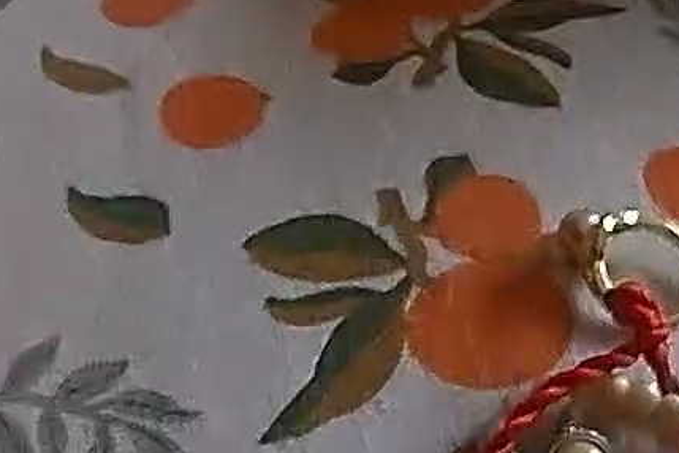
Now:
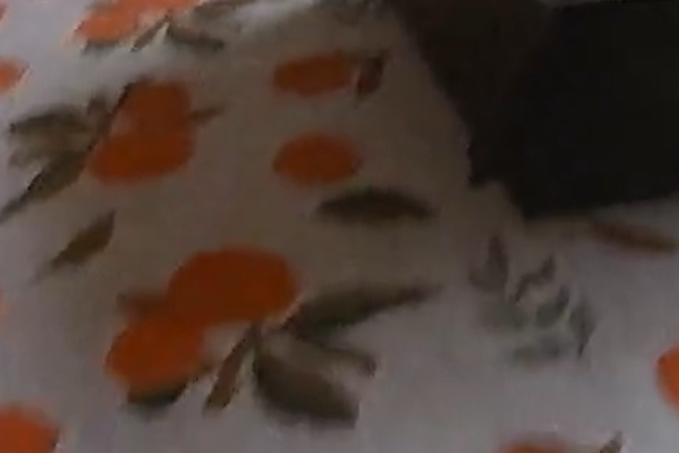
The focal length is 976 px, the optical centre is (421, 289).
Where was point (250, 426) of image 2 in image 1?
[458, 103]
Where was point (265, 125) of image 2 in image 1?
out of view
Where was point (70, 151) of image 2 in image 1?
out of view
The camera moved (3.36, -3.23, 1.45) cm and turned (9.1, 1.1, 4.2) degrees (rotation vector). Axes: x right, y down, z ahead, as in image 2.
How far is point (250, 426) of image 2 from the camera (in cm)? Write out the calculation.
In image 1: (458, 103)
Lens distortion: small
Corrected for the turn = (458, 103) rotated by (-9.1, -1.1, -4.2) degrees = (431, 259)
Parallax in x = 431 - 250 = 181 px
Pixels from centre = 431 - 421 = 10 px
Depth = (focal length * move right - pixels from centre * move ahead) / parallax = (976 * 3.36 - 10 * 1.45) / 181 = (3279.36 - 14.5) / 181 = 3264.86 / 181 = 18.0 cm
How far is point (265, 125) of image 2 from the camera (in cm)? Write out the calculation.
In image 1: out of view, so can't triangulate
Depth by eye ~ 24.3 cm
